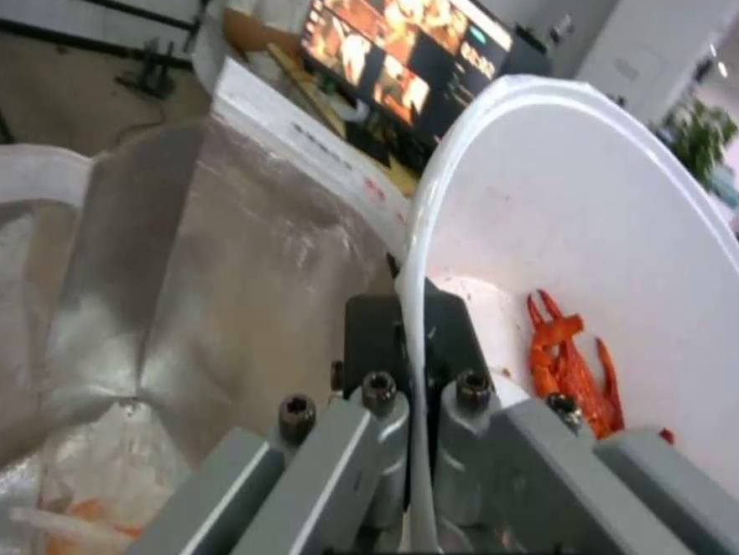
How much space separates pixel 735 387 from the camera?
0.712 feet

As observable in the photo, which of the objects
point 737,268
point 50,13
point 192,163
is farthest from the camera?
point 50,13

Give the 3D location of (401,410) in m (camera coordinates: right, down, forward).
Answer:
(0.008, 0.024, 0.099)

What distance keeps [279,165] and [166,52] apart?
295.1 cm

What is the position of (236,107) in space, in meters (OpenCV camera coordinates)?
(-0.098, -0.094, 0.300)

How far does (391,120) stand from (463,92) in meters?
0.236

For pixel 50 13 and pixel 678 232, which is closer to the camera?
pixel 678 232

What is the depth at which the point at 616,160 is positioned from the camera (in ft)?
0.685

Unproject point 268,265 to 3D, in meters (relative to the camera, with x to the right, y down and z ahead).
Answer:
(-0.080, -0.007, 0.324)

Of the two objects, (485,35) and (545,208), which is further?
(485,35)

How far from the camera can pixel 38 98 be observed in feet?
6.473

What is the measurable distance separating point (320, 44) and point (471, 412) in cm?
129.4

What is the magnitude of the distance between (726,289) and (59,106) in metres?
2.613

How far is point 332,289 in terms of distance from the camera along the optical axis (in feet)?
1.070

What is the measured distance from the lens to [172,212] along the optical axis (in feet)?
1.030

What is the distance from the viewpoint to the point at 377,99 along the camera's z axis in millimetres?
1310

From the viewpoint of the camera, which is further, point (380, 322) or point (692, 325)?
point (692, 325)

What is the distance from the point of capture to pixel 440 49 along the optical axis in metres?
1.267

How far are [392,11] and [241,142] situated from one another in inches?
42.71

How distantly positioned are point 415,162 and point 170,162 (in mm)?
1171

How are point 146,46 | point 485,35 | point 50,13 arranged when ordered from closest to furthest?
point 485,35
point 50,13
point 146,46

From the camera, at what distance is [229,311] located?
1.091 feet

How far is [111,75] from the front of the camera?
7.920 ft
